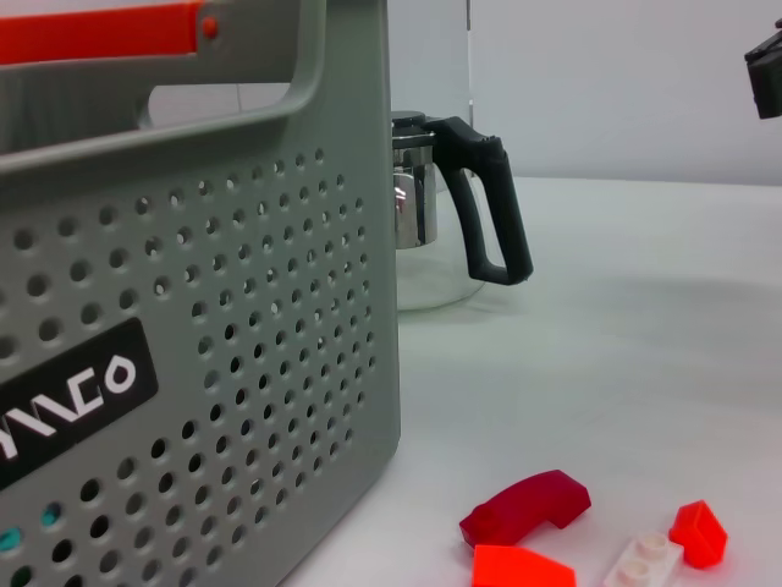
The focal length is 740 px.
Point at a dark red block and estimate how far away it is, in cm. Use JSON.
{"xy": [555, 498], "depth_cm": 27.5}
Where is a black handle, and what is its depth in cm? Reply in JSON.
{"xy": [462, 149], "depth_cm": 44.6}
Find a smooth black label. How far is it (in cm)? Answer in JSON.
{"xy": [82, 390], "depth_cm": 17.1}
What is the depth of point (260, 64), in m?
0.33
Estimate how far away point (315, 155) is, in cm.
24.0
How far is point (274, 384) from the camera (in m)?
0.23
